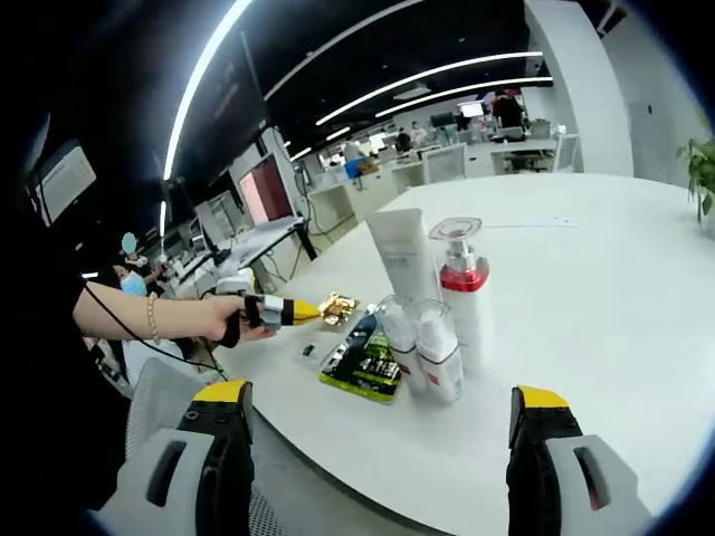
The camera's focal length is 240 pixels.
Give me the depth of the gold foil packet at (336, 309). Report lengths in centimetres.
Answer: 40.2 cm.
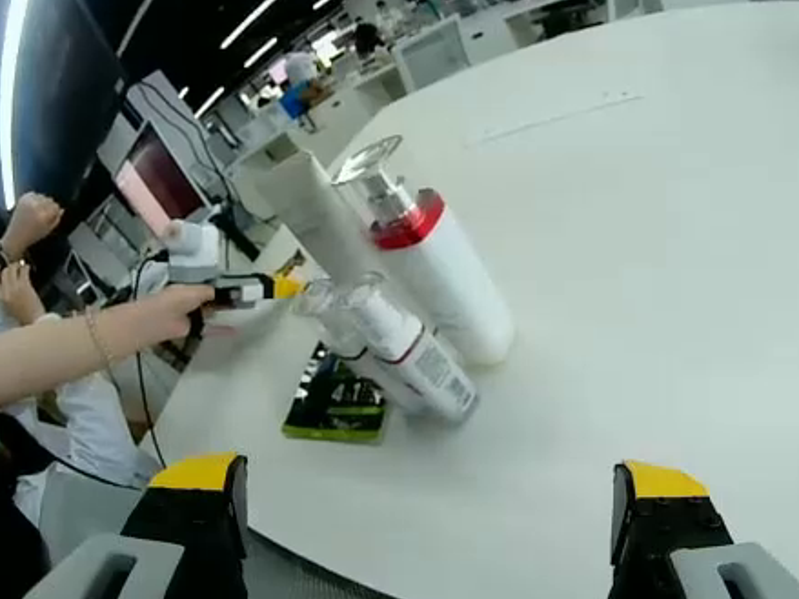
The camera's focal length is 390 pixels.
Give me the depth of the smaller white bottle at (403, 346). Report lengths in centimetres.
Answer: 19.9 cm.
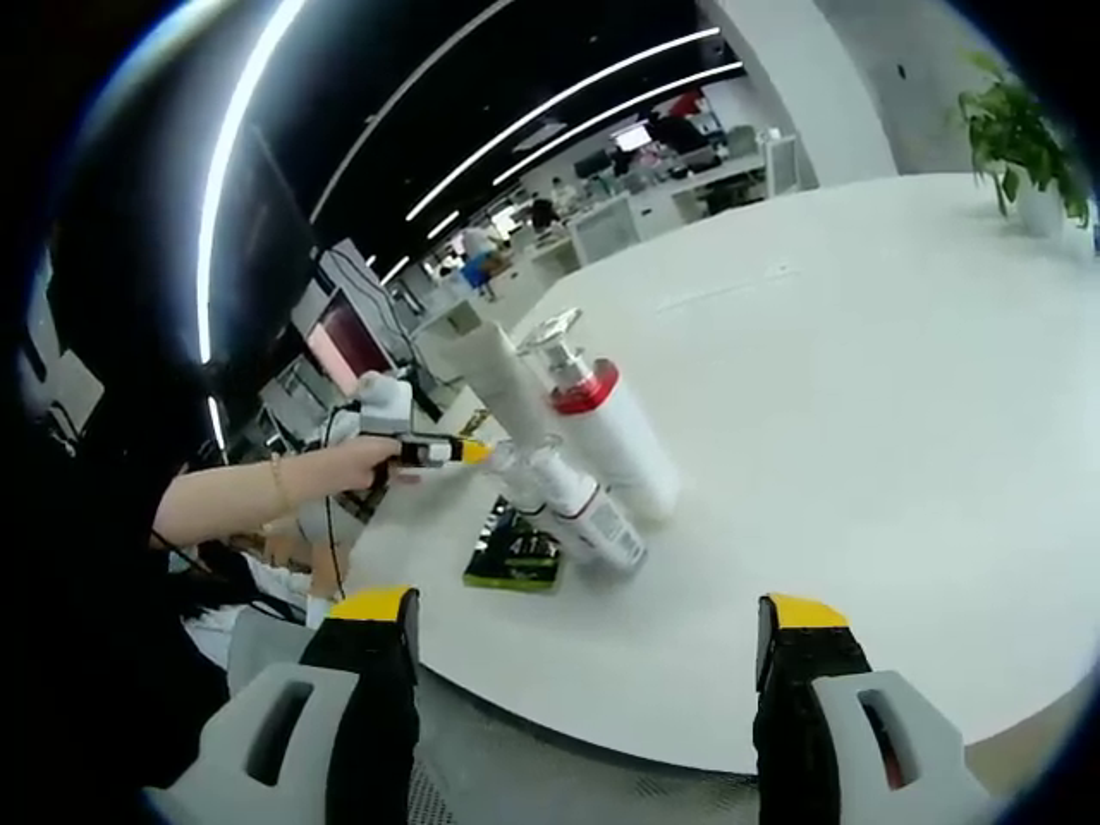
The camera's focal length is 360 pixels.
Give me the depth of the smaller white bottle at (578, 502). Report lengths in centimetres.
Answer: 20.3 cm.
